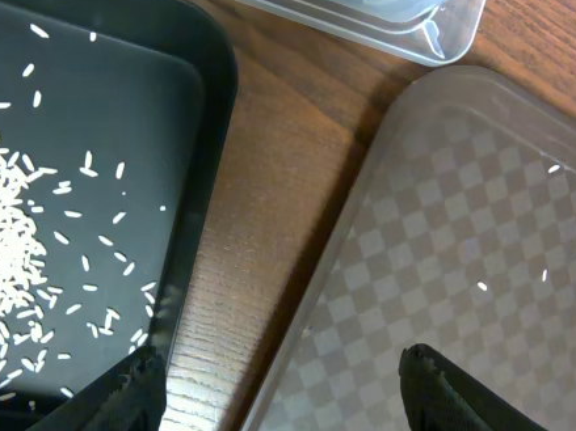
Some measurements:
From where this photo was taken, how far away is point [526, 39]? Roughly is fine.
224 mm
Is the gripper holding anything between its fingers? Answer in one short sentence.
No, the gripper's fingers are apart with nothing held between them.
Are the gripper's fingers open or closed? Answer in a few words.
Open, spread apart
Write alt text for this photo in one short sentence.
A robot gripper above a wooden surface with a dark tray of scattered white grains beside a checkered brownish-grey tray.
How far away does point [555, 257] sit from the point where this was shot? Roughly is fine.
238 mm
